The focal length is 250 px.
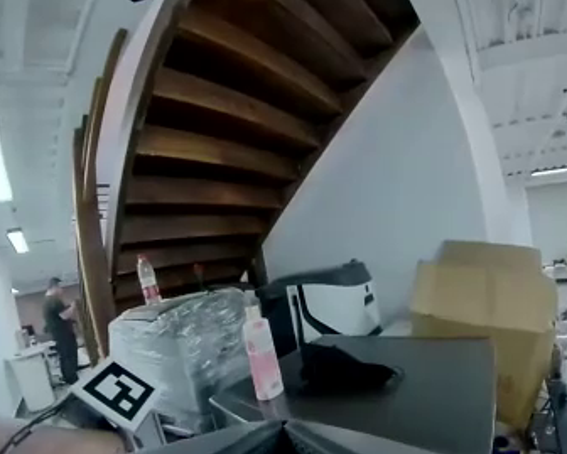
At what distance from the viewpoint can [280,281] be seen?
1507 millimetres

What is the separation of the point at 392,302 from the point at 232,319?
3.691 ft

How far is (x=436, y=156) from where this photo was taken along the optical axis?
1.424m

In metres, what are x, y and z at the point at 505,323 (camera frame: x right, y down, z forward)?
(0.760, 0.282, 0.655)

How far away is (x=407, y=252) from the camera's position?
1.522 m

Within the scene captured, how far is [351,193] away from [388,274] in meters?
0.598

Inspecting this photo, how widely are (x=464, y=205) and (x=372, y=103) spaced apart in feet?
2.819

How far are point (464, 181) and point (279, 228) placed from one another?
136.3 centimetres

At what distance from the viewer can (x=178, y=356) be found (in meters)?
0.773

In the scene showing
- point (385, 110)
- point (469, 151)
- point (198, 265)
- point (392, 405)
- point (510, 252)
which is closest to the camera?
point (392, 405)

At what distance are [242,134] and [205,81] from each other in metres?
0.368

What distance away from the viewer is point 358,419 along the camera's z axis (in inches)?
13.53

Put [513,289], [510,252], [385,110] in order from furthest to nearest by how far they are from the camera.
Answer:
[385,110]
[510,252]
[513,289]

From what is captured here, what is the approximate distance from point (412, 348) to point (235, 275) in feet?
6.209

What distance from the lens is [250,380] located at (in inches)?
23.77

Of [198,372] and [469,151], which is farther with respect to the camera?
[469,151]

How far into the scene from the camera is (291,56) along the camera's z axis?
4.307 ft

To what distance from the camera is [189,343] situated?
2.625 feet

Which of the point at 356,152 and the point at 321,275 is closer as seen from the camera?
the point at 321,275

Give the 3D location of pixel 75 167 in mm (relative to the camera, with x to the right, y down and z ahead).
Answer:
(-1318, -446, 1429)

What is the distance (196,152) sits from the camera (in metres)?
1.306

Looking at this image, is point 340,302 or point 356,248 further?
point 356,248

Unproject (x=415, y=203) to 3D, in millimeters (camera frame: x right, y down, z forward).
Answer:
(807, -172, 1498)
